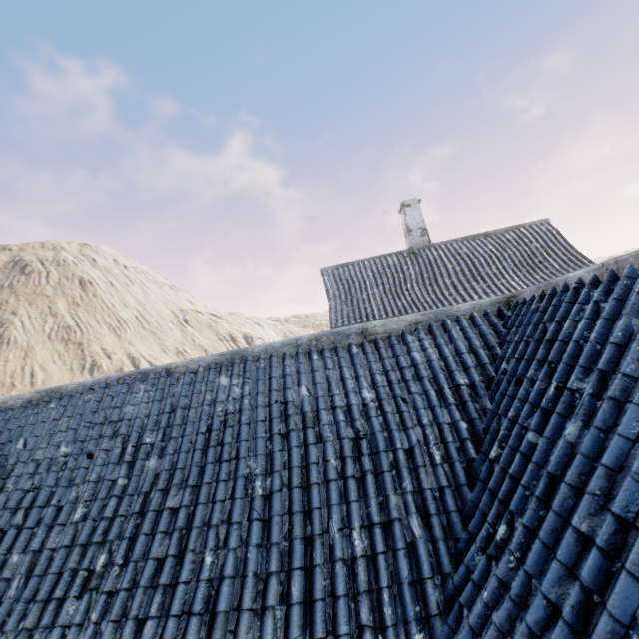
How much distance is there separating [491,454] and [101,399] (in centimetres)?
501

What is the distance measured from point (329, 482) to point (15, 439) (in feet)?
14.7

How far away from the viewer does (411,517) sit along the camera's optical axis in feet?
9.66

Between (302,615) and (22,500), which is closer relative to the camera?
(302,615)

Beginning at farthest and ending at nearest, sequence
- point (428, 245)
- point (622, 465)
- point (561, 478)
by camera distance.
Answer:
point (428, 245) > point (561, 478) > point (622, 465)

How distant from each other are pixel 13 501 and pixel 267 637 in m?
3.41

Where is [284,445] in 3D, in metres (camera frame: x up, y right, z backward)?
(-1.43, -0.40, -3.63)

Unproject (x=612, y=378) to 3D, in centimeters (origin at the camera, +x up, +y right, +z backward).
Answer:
(-40, 197, -215)

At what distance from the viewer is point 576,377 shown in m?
2.39

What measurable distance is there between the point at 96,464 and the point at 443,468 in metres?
4.03

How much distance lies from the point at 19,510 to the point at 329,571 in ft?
11.9

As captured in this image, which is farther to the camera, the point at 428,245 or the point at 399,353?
the point at 428,245

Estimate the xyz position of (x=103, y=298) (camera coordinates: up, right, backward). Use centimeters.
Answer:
(449, -4520, -6681)

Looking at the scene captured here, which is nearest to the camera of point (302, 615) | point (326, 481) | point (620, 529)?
point (620, 529)

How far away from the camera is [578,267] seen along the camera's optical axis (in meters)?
11.9

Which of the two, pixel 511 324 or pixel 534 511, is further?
pixel 511 324

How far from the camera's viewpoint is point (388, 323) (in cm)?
443

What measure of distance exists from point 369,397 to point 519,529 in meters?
1.84

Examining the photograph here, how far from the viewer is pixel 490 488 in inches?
108

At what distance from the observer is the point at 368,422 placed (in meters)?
3.60

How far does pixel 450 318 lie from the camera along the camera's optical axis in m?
4.34

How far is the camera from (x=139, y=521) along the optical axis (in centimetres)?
343

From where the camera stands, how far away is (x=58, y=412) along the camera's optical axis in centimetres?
456
